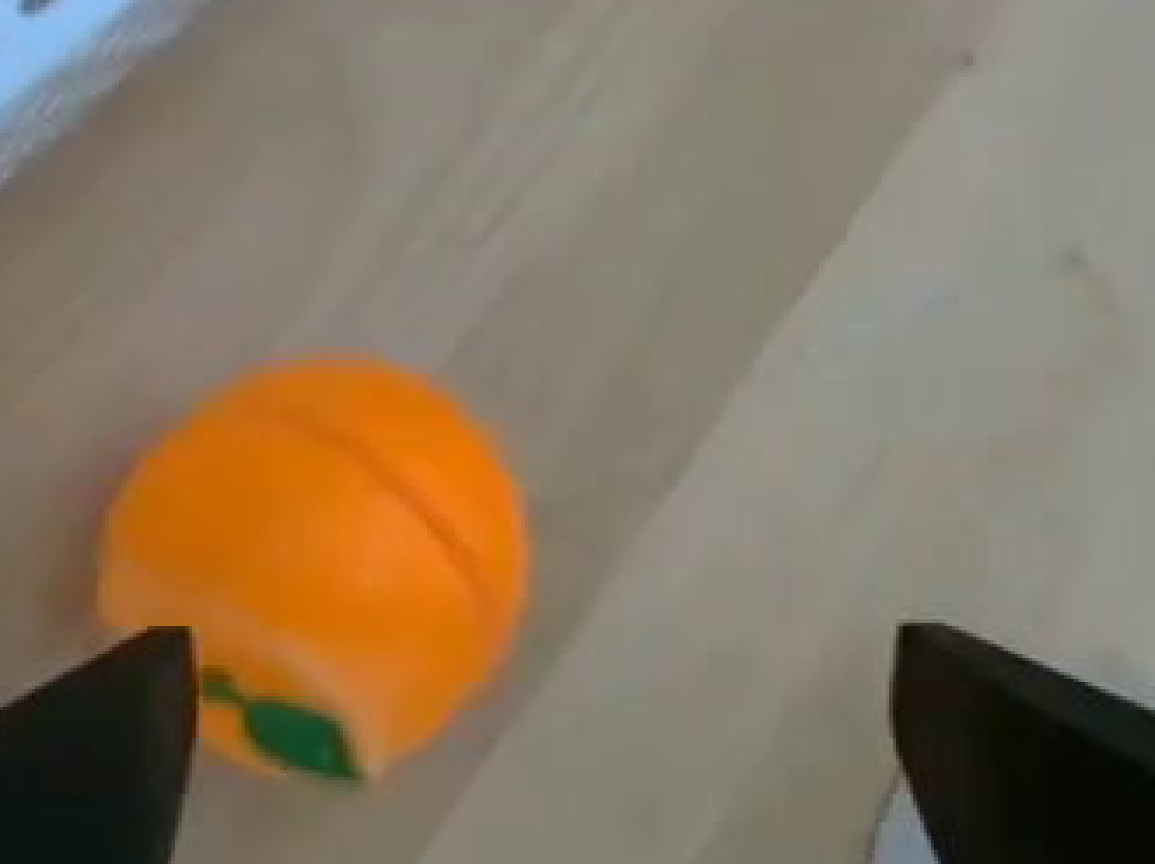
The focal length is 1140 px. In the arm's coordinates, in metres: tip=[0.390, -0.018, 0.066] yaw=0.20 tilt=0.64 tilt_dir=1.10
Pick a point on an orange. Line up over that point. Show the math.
Orange: at (313, 536)
Going straight down, the gripper lands at: (411, 661)
Gap right in the picture ≈ -0.013 m
Gap up in the picture ≈ 0.015 m
Picture right, in the arm's axes = (cos(yaw), sin(yaw)) = (cos(0.20), sin(0.20)) = (0.980, 0.199)
Picture up, in the arm's axes = (-sin(yaw), cos(yaw)) = (-0.199, 0.980)
Move = gap right × picture right + gap up × picture up = -0.013 × (0.980, 0.199) + 0.015 × (-0.199, 0.980) = (-0.016, 0.012) m
New position = tip + move = (0.390, -0.018) + (-0.016, 0.012) = (0.374, -0.006) m
Distance to move = √((-0.016)² + 0.012²) = 0.02000 m
Lined up before moving (within 0.02 m)? 0.02000 ≥ 0.02, so no
